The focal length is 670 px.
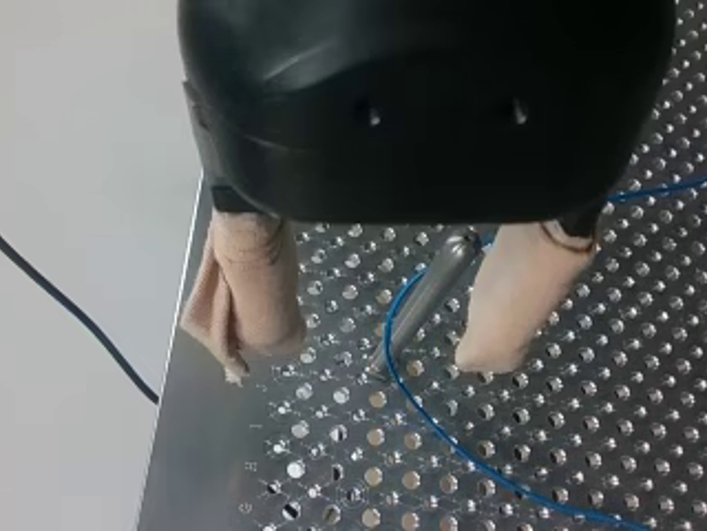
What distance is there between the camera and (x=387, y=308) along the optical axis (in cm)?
38.1

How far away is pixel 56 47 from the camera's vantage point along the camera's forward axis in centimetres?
42.0

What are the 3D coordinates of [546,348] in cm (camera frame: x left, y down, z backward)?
(-11.2, 4.8, -38.8)

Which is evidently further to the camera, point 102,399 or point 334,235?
point 334,235

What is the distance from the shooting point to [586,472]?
1.186 feet

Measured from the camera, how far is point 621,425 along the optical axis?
375 millimetres

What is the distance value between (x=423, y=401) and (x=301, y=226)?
122mm

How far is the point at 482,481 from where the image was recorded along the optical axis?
352mm

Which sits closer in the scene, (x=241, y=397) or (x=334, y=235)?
(x=241, y=397)

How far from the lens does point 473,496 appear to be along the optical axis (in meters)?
0.347

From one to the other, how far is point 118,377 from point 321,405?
10.9cm

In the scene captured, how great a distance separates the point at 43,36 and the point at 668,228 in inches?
16.17

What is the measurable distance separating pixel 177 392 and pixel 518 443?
0.601 ft

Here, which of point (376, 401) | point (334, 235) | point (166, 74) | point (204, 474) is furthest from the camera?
point (166, 74)

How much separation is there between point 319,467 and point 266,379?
2.11 inches

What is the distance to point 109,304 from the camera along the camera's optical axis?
36.4 centimetres

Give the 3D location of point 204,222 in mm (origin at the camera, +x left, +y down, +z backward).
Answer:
(86, -25, -387)

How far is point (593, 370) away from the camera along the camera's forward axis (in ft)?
1.266

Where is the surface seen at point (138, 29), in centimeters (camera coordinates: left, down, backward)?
(13.7, -15.0, -43.3)

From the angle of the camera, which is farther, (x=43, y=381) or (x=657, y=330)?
(x=657, y=330)

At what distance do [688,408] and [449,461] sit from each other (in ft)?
0.481

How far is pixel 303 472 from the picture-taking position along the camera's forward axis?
1.111 feet

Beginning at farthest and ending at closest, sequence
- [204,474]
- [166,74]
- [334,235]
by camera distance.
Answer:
[166,74]
[334,235]
[204,474]
